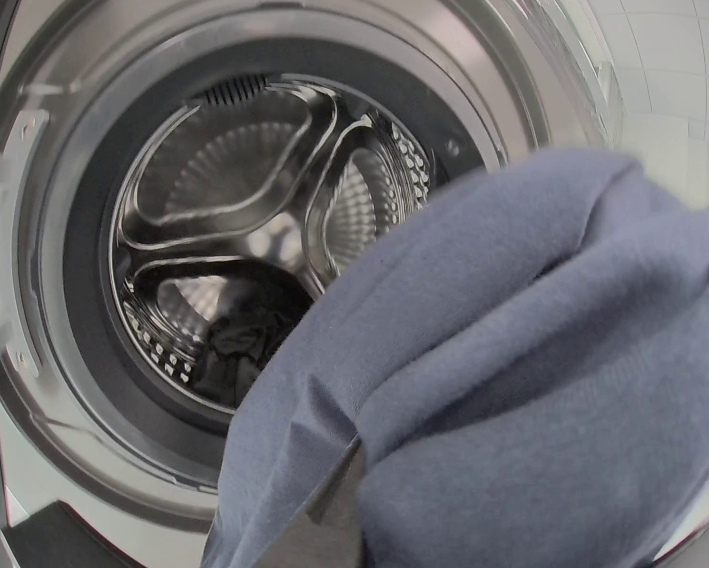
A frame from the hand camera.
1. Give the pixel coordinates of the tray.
I can't see the tray here.
2. Locate the drum and estimate the distance from the camera (cm).
[250, 215], 36cm
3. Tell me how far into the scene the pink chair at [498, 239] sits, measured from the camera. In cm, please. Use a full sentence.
The camera can't see the pink chair from here.
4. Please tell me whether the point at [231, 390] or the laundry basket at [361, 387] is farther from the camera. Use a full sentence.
No laundry basket in view, so I can't say.
5. depth check: the point at [537, 114] vs the point at [299, 256], which is farther
Use a full sentence.
Out of the point at [537, 114] and the point at [299, 256], the one further from the camera is the point at [299, 256].
6. The point at [302, 153] — depth in cm? Use a full sentence.
The range from the camera to the point at [302, 153] is 36cm.
